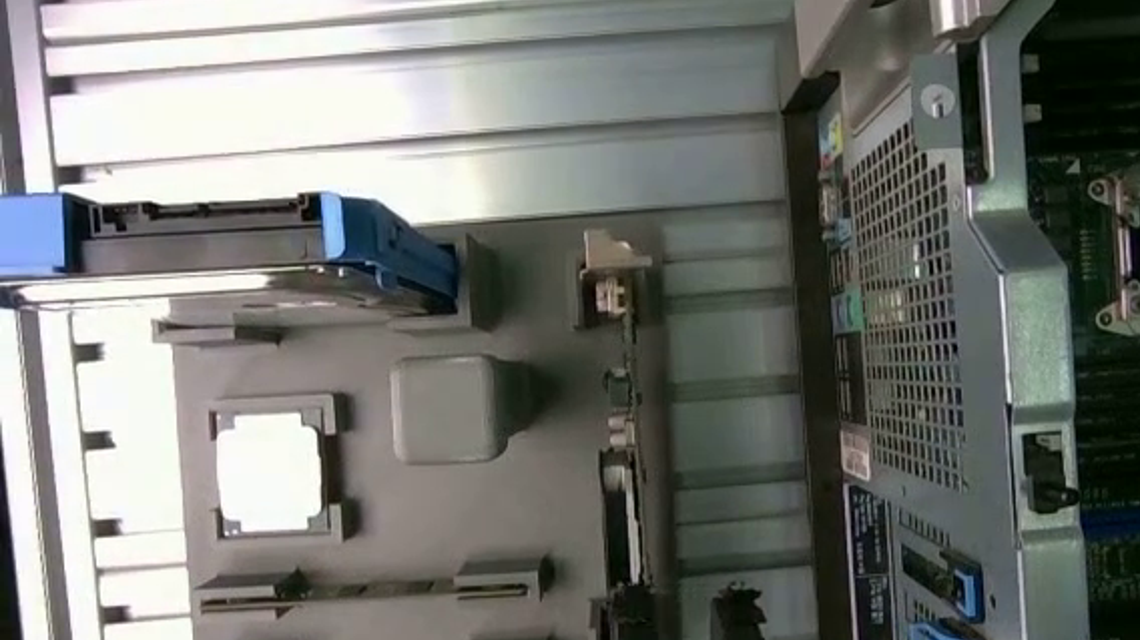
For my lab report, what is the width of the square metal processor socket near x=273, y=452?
about 4.9 cm
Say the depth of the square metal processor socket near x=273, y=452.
about 33.5 cm
